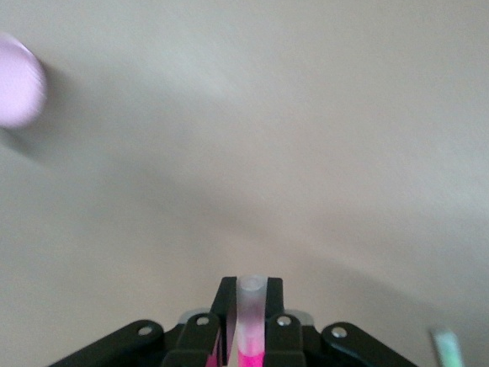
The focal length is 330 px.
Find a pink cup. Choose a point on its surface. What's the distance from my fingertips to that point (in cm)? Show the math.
Where the fingertips would meet: at (251, 310), depth ≈ 16.4 cm
Pink cup: at (18, 92), depth ≈ 28.6 cm
Ahead = object depth − fingertip depth = 28.6 − 16.4 = 12.2 cm
Right of the fingertips ≈ -21.4 cm
Down from the fingertips ≈ -14.6 cm
Straight-line distance = √(ahead² + right² + down²) = √(12.2² + (-21.4)² + (-14.6)²) = 28.6 cm
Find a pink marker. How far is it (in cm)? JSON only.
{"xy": [251, 326], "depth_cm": 15.4}
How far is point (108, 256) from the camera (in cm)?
31.9
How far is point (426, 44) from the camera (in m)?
0.251
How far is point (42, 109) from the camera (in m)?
0.311
